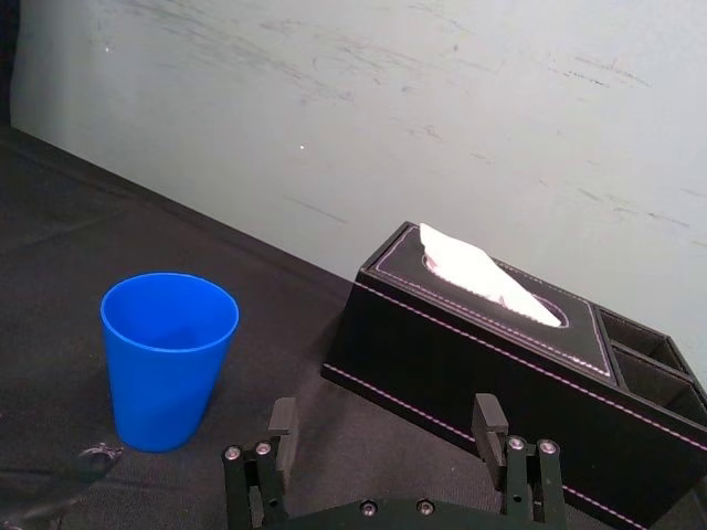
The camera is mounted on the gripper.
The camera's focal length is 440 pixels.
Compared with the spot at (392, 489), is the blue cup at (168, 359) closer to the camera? Yes.
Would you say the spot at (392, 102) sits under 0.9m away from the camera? Yes.
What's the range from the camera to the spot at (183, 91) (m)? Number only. 0.729
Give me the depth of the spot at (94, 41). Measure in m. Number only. 0.754
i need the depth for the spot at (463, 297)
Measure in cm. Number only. 29.3
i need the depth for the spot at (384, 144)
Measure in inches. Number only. 25.5
